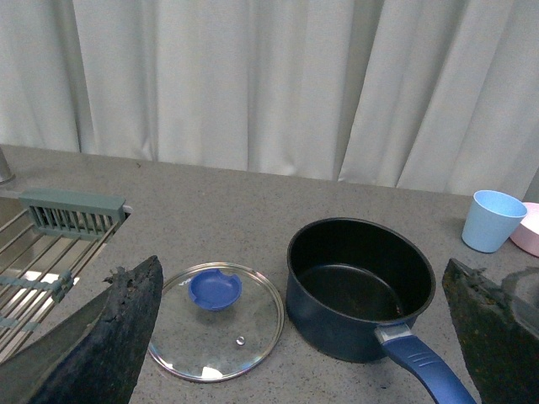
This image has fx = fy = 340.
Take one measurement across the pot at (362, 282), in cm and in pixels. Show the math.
Physical size ≈ 15.2 cm
Edge pixels: (364, 362), (415, 246)
Size in pixels = √((415 - 364)² + (362 - 246)²) = 127 px
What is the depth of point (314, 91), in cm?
61.5
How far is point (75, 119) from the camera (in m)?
0.754
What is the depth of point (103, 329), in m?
0.069
